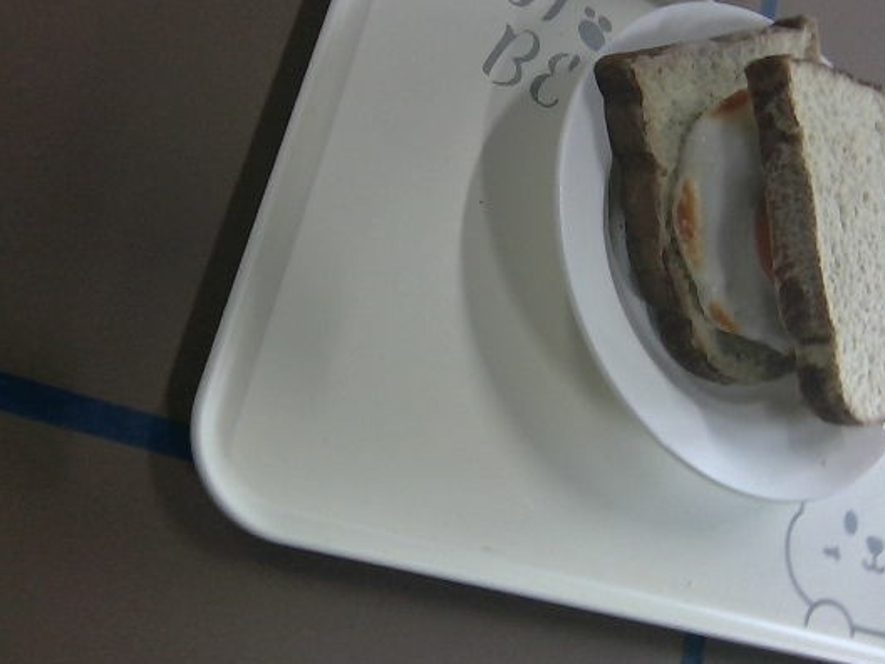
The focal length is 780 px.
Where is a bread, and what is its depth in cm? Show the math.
Position in the image: (833, 205)
Opposite edges: (814, 63), (864, 423)
Size in the image = sqrt((864 - 814)^2 + (423 - 63)^2) = 363 px
Real size: about 13.1 cm
Distance = focal length * real size / size in the image = 780 * 13.1 / 363 = 28.1 cm
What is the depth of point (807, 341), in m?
0.28
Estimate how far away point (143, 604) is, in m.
0.21
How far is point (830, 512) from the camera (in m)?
0.34
